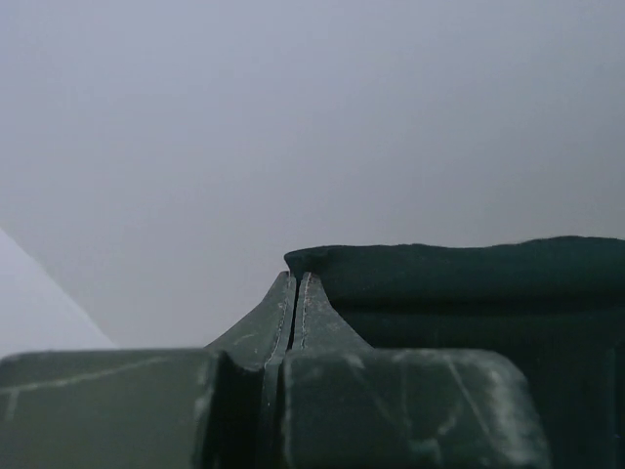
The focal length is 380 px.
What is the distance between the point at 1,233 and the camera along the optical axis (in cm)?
29.6

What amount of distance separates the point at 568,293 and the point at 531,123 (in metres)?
0.148

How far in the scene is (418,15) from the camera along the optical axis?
0.858 ft

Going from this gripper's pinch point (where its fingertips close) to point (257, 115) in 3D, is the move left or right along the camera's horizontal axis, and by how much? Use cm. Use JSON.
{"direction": "left", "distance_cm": 3.8}

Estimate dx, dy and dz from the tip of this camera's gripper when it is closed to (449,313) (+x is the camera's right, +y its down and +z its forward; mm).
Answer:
(104, 37, 129)

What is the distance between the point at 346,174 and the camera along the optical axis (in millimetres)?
338

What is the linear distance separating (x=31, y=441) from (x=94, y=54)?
284 millimetres

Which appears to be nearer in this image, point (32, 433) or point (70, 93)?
point (32, 433)

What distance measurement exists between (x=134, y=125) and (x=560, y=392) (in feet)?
1.265

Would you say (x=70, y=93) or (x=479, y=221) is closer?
(x=70, y=93)

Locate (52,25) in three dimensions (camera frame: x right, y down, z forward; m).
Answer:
(-0.162, -0.132, 0.233)

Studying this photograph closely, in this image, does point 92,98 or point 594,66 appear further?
point 594,66

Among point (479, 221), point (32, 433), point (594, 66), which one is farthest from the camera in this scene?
point (479, 221)

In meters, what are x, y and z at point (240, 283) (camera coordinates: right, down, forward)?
(-0.077, 0.045, 0.395)

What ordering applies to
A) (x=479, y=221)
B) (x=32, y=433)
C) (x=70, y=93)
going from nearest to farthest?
(x=32, y=433)
(x=70, y=93)
(x=479, y=221)

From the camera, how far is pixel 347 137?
315 mm

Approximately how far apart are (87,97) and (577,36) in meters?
0.361

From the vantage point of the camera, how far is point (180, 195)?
320 mm

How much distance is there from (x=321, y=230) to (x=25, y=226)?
249 mm

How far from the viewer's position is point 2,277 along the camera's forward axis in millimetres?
283

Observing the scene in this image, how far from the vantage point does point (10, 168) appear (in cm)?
27.7

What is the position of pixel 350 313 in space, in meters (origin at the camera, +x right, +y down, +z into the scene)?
(0.025, 0.052, 0.271)

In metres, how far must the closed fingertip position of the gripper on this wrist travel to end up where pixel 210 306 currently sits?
0.284

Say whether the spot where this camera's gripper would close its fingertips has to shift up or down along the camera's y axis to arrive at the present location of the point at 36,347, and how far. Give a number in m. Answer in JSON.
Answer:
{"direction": "down", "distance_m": 0.069}

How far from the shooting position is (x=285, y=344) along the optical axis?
0.083m

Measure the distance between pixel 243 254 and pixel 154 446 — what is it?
0.347m

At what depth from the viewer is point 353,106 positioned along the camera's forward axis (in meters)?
0.298
